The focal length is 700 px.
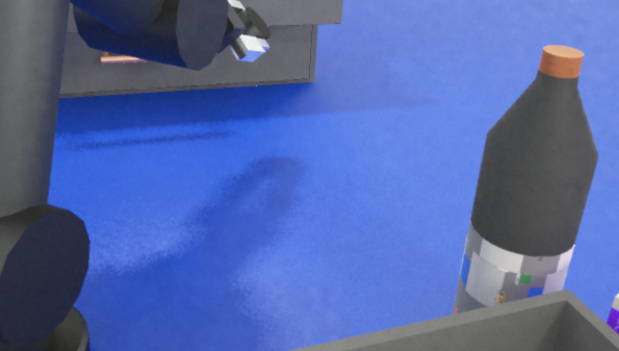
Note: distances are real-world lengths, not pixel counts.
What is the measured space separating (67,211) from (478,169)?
645 millimetres

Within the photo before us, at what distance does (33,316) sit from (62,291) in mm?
34

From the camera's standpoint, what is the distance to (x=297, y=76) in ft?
4.17

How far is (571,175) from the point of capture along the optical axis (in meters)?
0.52

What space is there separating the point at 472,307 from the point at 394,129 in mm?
564

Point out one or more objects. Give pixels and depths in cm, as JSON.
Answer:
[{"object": "bottle", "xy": [530, 191], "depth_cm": 52.6}]

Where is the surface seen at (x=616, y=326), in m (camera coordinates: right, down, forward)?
(0.210, 0.103, 0.473)

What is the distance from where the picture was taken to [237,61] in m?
1.22

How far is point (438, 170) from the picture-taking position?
1.01m

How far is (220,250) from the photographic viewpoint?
80.2cm

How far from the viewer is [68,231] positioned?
560mm

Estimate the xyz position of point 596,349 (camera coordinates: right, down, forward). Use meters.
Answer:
(0.189, 0.114, 0.456)

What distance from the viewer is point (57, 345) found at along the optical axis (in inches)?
23.82

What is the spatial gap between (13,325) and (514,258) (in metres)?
0.39

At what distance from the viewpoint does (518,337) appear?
0.48 metres
